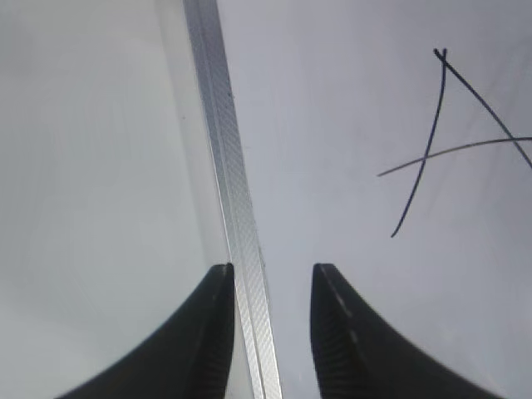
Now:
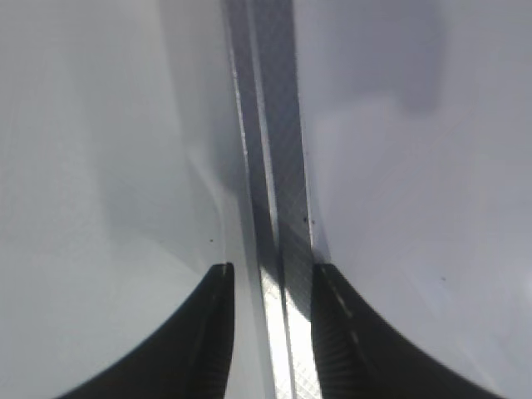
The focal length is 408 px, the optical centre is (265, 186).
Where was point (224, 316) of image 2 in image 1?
on the gripper
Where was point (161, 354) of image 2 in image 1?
on the gripper
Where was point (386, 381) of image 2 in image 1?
on the gripper
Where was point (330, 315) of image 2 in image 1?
on the gripper
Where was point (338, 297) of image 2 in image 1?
on the gripper
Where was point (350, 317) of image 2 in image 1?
on the gripper
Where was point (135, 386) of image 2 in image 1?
on the gripper
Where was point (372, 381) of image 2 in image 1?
on the gripper
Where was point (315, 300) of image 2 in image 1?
on the gripper
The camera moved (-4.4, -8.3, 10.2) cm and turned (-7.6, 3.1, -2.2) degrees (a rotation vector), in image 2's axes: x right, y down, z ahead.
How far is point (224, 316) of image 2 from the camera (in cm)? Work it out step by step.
Match in image 1: it moves with the camera, so can't triangulate
Estimated depth ≈ 9.6 cm
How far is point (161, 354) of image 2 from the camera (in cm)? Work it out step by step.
Match in image 1: it moves with the camera, so can't triangulate
Estimated depth ≈ 7.2 cm
